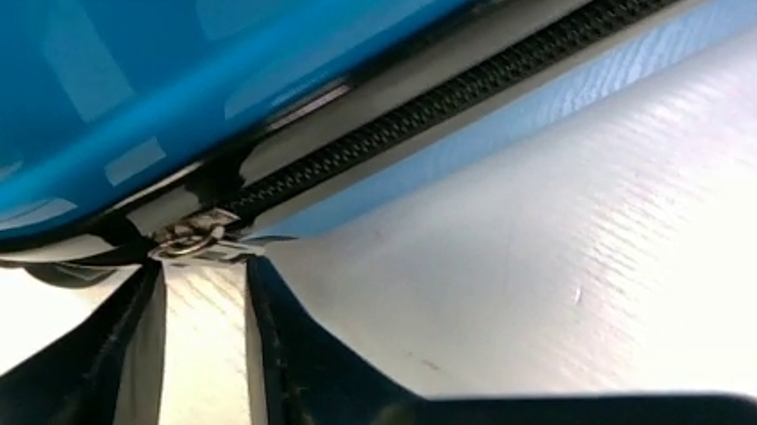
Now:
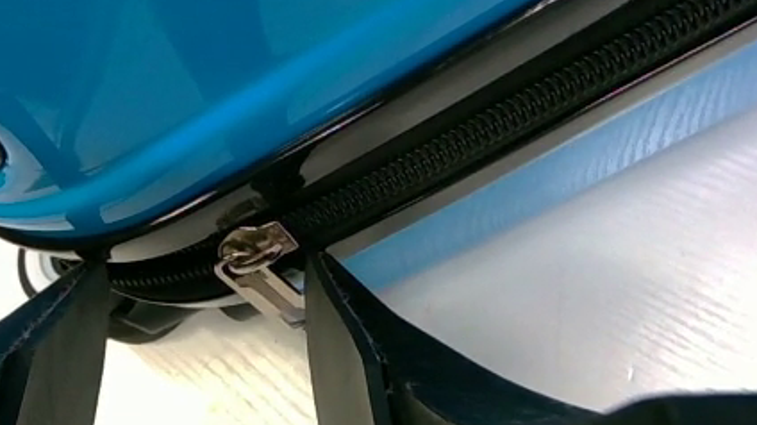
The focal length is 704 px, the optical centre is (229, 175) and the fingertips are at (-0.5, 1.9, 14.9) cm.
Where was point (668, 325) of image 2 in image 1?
[617, 247]
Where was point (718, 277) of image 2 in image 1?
[670, 199]
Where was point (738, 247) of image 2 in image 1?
[692, 168]
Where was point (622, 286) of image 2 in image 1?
[576, 210]
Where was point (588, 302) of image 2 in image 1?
[541, 227]
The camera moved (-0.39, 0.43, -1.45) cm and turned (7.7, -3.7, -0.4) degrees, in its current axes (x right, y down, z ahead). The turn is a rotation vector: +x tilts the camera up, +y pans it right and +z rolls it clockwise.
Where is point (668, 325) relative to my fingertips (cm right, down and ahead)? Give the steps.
In image 1: (617, 247)
Lens distortion: small
Without the rotation = (617, 247) rotated by (-7.7, 3.7, 0.4) degrees = (688, 353)
Shift in y = 353 - 325 = 28 px
Pixels from centre = 353 - 175 = 178 px
Depth = (focal length * move down - pixels from centre * move ahead) / shift = (704 * 0.43 - 178 * (-1.45)) / 28 = (302.72 - (-258.1)) / 28 = 560.82 / 28 = 20.0 cm
Right of the camera: about 12.7 cm
Down from the camera: about 4.3 cm
Offset = (right, down, depth) - fingertips = (12.7, 4.3, 20.0) - (-0.5, 1.9, 14.9) = (13.2, 2.4, 5.1) cm
Would the fingertips close on that exact spot? no
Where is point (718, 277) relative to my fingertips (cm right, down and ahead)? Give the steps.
In image 1: (670, 199)
Lens distortion: too large to triangulate
Depth: about 20.7 cm
Right of the camera: about 14.6 cm
Down from the camera: about 3.1 cm
Offset = (right, down, depth) - fingertips = (14.6, 3.1, 20.7) - (-0.5, 1.9, 14.9) = (15.1, 1.2, 5.8) cm
Would the fingertips close on that exact spot? no
